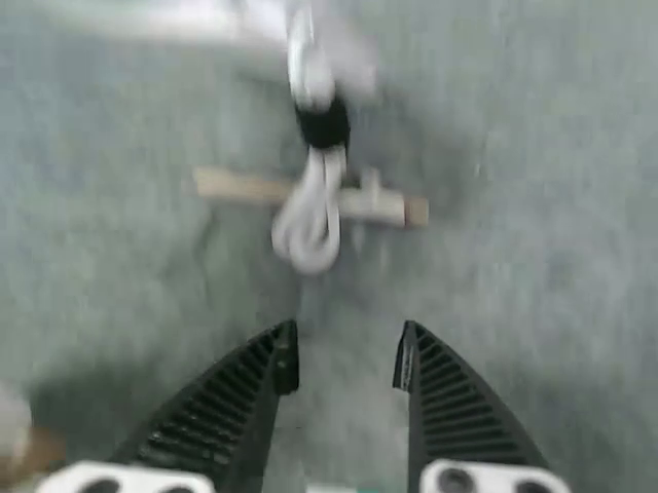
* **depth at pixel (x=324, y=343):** 237mm
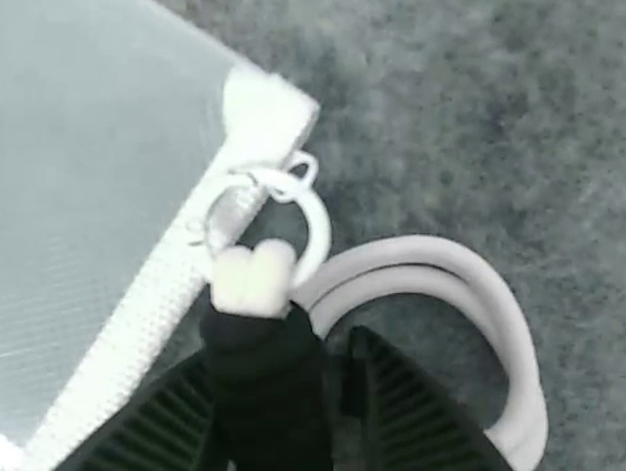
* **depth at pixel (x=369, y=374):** 114mm
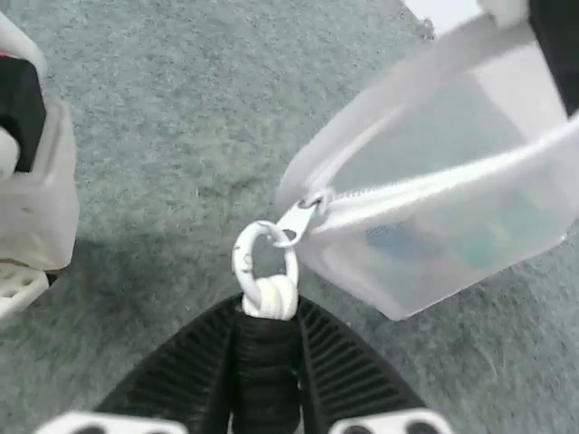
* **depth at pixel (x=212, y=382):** 88mm
